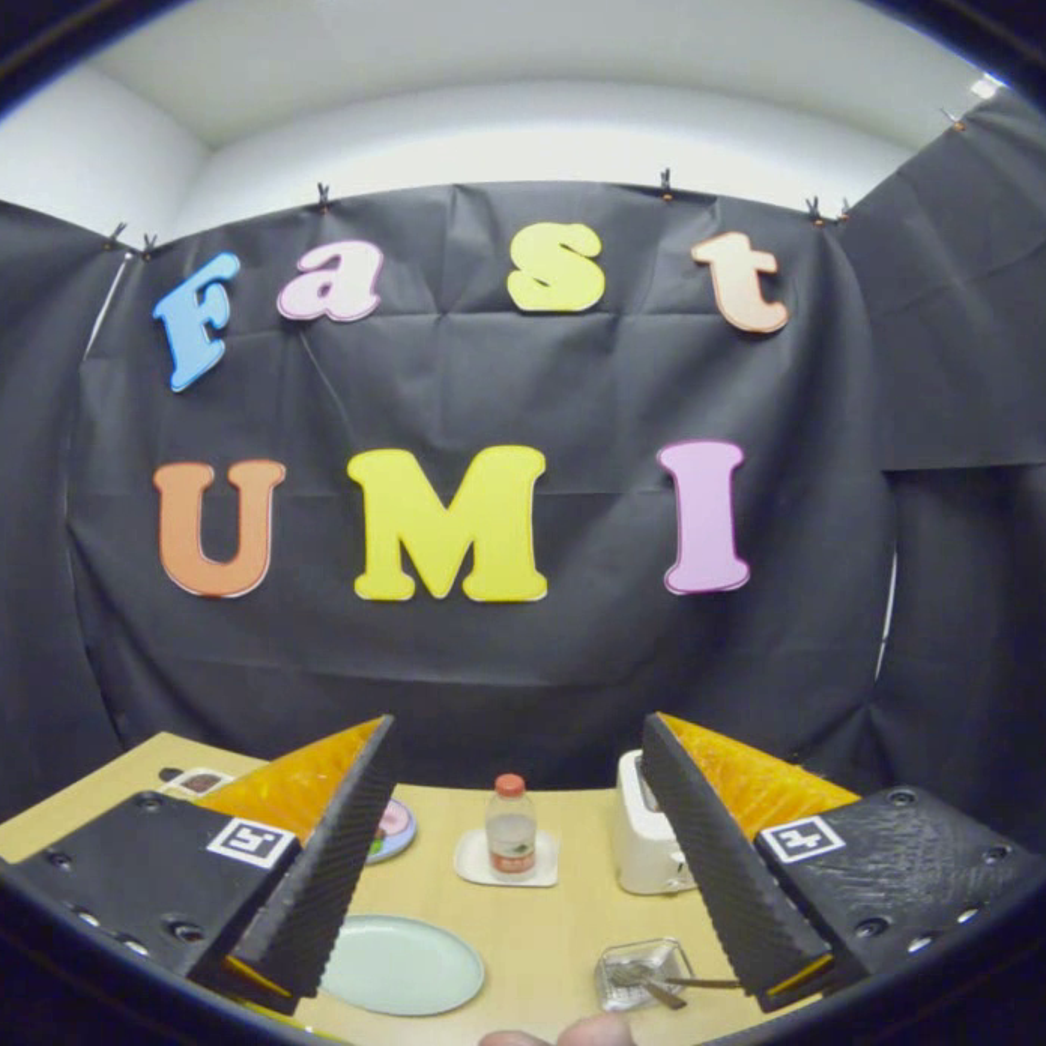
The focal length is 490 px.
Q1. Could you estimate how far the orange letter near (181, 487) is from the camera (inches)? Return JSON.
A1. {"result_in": 31.0}

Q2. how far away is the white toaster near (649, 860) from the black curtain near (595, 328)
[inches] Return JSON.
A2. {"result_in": 37.1}

